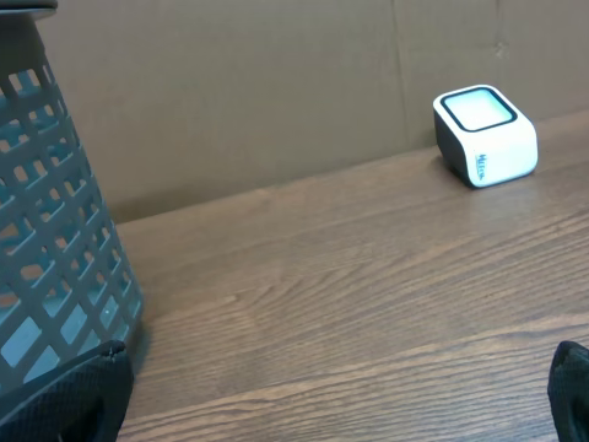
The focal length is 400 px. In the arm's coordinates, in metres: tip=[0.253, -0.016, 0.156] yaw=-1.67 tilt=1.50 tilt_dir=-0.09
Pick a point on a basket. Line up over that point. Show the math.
Basket: pixel (42, 292)
Going straight down, the gripper lands: below the picture
Offset right in the picture ≈ -0.178 m
Offset up in the picture ≈ 0.110 m
Picture right, in the arm's axes = (cos(yaw), sin(yaw)) = (cos(-1.67), sin(-1.67)) = (-0.099, -0.995)
Picture up, in the arm's axes = (-sin(yaw), cos(yaw)) = (0.995, -0.099)
Move = offset right · picture right + offset up · picture up = -0.178 · (-0.099, -0.995) + 0.110 · (0.995, -0.099) = (0.127, 0.166) m
Goal = tip + move = (0.253, -0.016) + (0.127, 0.166) = (0.380, 0.150) m
Length of the move = √(0.127² + 0.166²) = 0.209 m
Lined up to begin with (within 0.02 m)? 0.209 ≥ 0.02, so no
